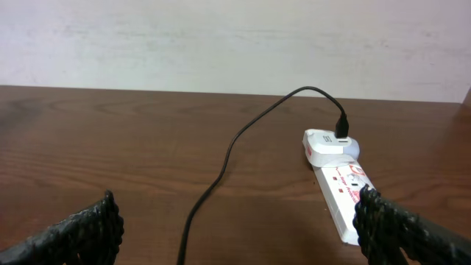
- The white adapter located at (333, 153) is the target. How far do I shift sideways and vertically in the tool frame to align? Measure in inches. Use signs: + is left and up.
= -5.3, -3.6
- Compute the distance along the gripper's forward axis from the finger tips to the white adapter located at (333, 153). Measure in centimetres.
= 21.3
